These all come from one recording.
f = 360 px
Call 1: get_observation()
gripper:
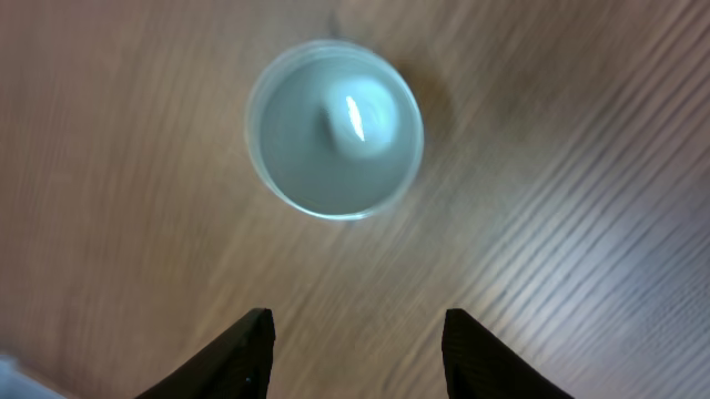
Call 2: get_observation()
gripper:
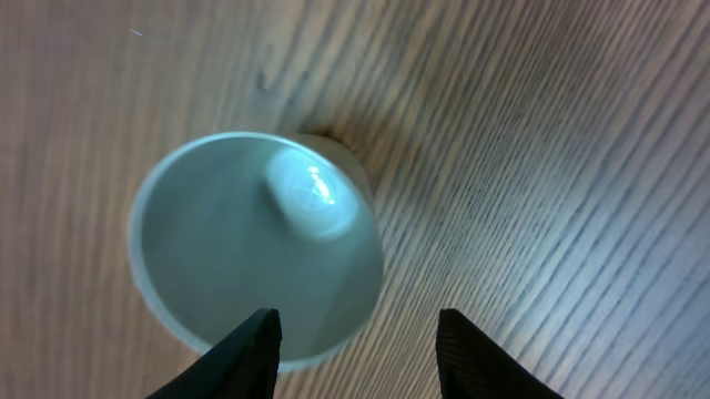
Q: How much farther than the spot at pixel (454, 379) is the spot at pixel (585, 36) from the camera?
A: 7.3 cm.
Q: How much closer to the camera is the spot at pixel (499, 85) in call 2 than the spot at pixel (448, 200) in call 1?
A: 7.8 cm.
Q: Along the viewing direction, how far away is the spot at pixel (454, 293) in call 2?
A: 19.1 cm.
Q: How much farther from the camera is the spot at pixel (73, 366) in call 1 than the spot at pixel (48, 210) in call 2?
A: 14.8 cm.
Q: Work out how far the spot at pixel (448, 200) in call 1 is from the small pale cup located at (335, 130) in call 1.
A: 8.7 cm.
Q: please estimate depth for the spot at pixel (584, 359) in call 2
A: 19.3 cm.
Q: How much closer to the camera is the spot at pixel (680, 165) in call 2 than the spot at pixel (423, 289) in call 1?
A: 10.2 cm.
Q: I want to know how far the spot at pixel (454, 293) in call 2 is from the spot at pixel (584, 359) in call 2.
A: 8.0 cm.
